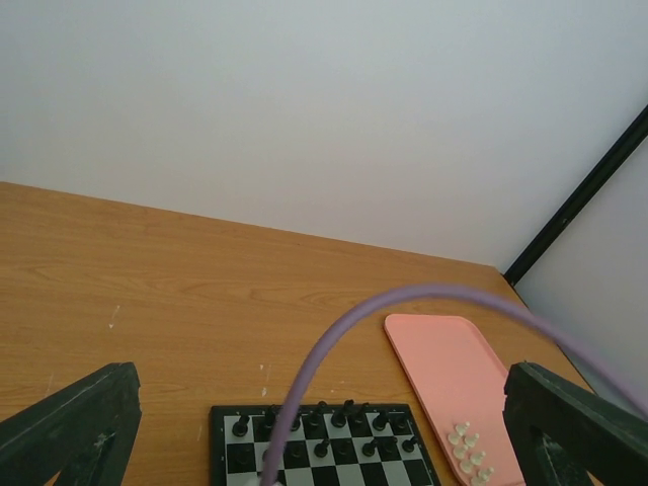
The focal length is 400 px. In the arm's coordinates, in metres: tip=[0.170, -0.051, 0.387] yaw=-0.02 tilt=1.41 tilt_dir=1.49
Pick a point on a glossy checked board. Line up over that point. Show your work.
Glossy checked board: at (349, 444)
Going straight down, the gripper lands: below the picture
Offset right in the picture ≈ 0.172 m
Offset up in the picture ≈ 0.201 m
Picture right, in the arm's axes = (cos(yaw), sin(yaw)) = (cos(-0.02), sin(-0.02)) = (1.000, -0.020)
Picture up, in the arm's axes = (-sin(yaw), cos(yaw)) = (0.020, 1.000)
Move = offset right × picture right + offset up × picture up = 0.172 × (1.000, -0.020) + 0.201 × (0.020, 1.000) = (0.176, 0.198) m
New position = tip + move = (0.170, -0.051) + (0.176, 0.198) = (0.346, 0.147) m
Length of the move = √(0.176² + 0.198²) = 0.265 m
Lined up before the move (within 0.02 m)? 0.265 ≥ 0.02, so no
